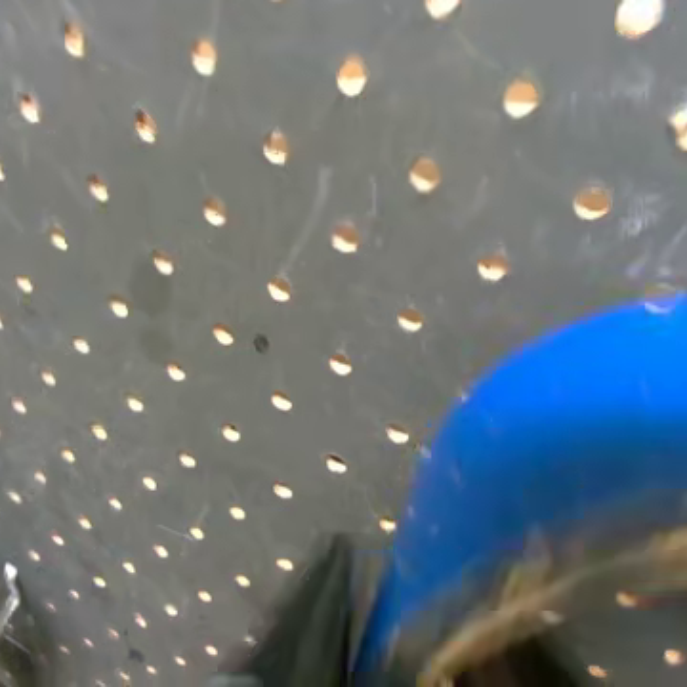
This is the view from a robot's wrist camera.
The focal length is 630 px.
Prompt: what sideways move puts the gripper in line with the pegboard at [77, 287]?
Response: left 7.6 centimeters

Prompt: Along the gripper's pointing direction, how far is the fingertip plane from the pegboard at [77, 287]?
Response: 6.0 centimeters

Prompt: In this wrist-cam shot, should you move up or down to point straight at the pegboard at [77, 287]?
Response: up

